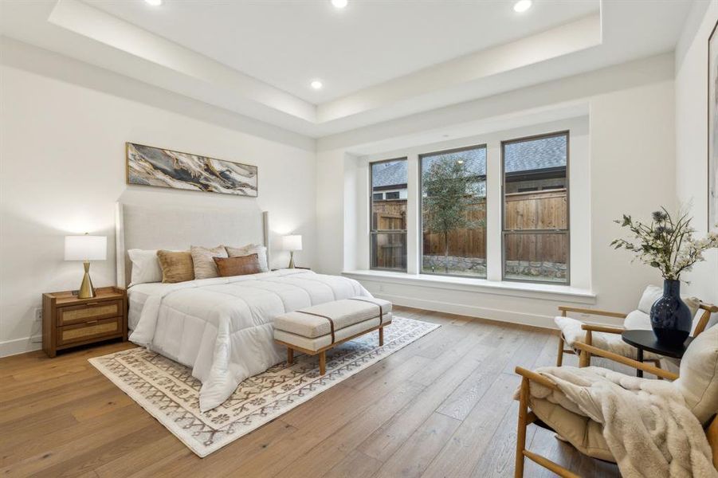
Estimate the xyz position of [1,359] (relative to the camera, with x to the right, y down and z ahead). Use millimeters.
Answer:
(-3270, 1106, 3154)

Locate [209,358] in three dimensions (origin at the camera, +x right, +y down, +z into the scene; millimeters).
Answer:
(-1115, 897, 2576)

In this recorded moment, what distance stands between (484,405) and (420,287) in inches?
117

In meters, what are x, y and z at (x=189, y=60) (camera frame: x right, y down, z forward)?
(-1.94, -2.05, 3.94)

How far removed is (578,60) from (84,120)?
17.3 ft

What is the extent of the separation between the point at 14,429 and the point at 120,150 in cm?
296

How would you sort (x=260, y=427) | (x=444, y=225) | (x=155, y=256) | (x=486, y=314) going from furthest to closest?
(x=444, y=225) > (x=486, y=314) > (x=155, y=256) > (x=260, y=427)

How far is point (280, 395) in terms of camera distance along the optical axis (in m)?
2.46

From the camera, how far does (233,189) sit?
505 cm

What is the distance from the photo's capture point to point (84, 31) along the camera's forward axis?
10.4ft

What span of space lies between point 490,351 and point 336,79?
12.6 ft

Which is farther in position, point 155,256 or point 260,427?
point 155,256

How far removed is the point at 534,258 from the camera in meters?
4.81

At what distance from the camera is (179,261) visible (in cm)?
392

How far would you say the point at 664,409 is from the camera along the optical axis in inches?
49.9

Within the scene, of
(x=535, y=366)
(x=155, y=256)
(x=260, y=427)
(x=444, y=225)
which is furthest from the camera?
(x=444, y=225)

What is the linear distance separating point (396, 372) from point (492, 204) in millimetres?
3164

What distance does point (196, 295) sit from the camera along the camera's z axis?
9.84 ft

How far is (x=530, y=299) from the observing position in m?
4.32

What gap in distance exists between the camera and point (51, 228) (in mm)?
3477

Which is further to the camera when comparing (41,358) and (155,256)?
(155,256)

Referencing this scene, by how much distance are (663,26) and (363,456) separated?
4183 mm

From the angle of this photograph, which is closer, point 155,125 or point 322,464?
point 322,464
